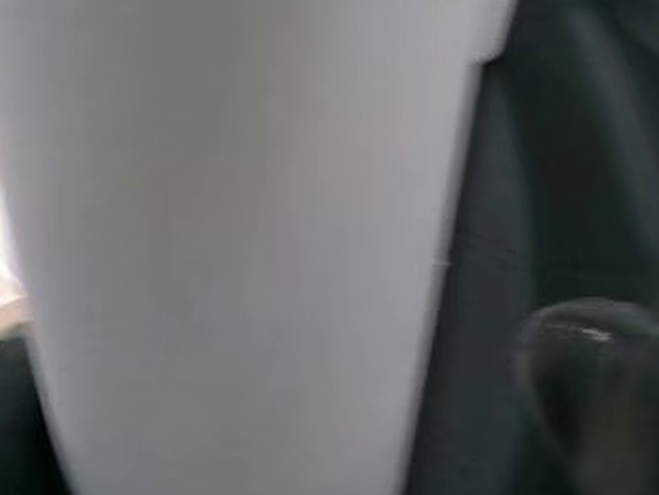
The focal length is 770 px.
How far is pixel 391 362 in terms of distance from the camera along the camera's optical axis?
62 millimetres

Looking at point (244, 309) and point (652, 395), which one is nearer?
point (244, 309)

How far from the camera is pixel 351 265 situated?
0.055 m

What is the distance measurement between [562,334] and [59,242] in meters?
0.061

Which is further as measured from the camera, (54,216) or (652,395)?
(652,395)

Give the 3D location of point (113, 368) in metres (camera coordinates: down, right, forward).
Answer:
(0.009, -0.016, 0.057)

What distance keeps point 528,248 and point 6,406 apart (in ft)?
0.765

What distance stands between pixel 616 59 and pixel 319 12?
1.460 feet

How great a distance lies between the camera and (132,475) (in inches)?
2.43

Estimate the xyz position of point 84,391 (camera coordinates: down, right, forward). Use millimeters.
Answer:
(11, -20, 59)

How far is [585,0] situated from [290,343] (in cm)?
49.4

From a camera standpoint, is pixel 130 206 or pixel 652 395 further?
pixel 652 395

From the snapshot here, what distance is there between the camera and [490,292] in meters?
0.250

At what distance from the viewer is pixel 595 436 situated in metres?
0.083

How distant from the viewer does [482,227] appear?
0.287 meters

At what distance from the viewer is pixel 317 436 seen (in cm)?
6.0

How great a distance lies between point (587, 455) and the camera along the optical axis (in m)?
0.084

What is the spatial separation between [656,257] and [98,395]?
0.264 m

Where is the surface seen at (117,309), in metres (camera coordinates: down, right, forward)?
(0.004, -0.015, 0.054)

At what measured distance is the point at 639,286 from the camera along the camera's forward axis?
0.873ft

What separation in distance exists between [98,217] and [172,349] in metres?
0.011
